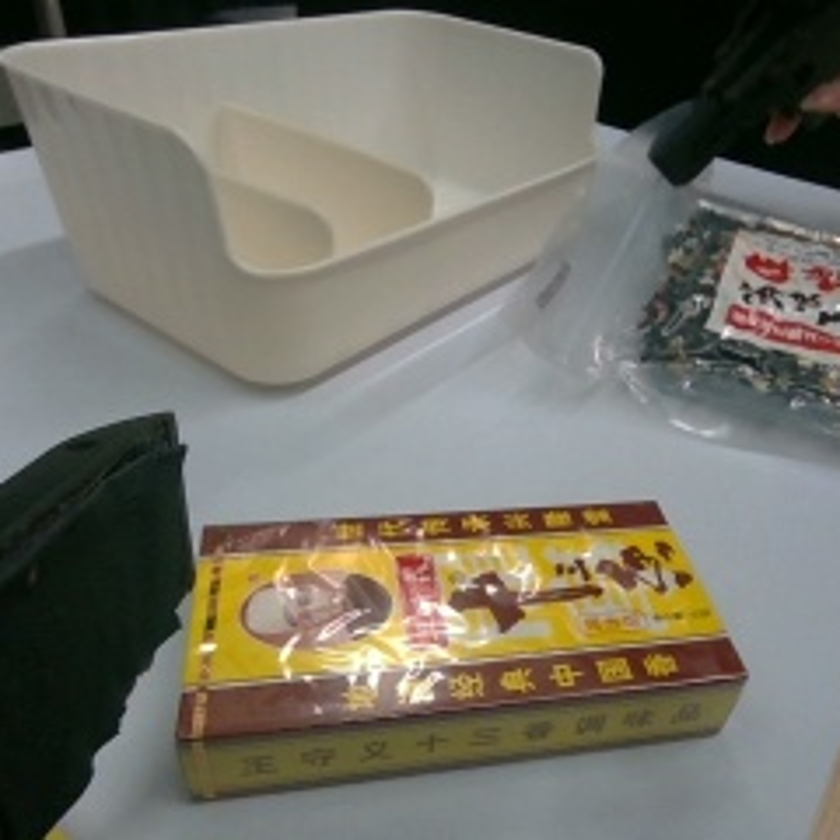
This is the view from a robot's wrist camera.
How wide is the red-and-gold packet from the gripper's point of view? About 6.0cm
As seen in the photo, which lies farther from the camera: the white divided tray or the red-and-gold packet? The white divided tray
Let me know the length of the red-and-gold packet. About 11.8cm
